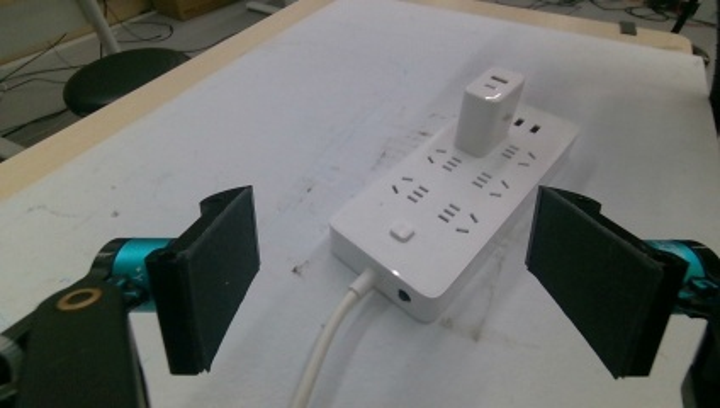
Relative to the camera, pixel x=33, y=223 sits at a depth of 0.278 m.
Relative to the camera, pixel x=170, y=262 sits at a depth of 0.066 m.
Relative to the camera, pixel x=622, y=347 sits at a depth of 0.071 m.
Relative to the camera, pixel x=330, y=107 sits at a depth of 0.382 m.
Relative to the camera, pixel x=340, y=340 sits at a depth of 0.214 m.
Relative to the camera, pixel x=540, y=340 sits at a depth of 0.212 m.
